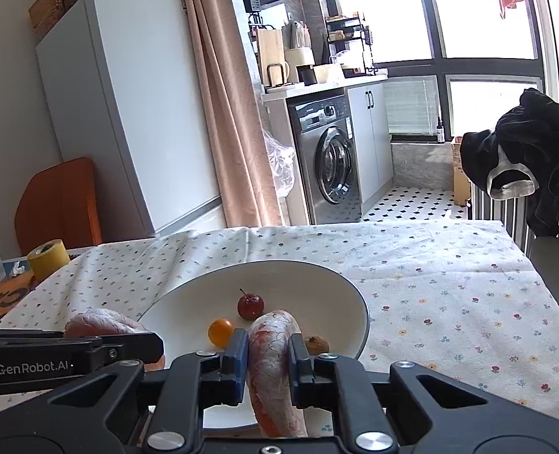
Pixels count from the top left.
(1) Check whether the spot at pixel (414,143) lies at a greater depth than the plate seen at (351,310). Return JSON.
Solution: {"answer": true}
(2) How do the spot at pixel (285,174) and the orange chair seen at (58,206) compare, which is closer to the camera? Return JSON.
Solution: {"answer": "orange chair seen at (58,206)"}
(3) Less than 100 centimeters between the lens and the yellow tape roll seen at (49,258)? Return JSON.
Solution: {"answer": true}
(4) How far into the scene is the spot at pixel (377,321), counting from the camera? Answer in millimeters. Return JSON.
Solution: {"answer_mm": 301}
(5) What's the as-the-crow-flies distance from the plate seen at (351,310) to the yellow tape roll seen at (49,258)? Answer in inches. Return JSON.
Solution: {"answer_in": 20.7}
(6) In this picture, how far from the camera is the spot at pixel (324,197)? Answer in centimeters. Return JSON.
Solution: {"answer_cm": 186.3}
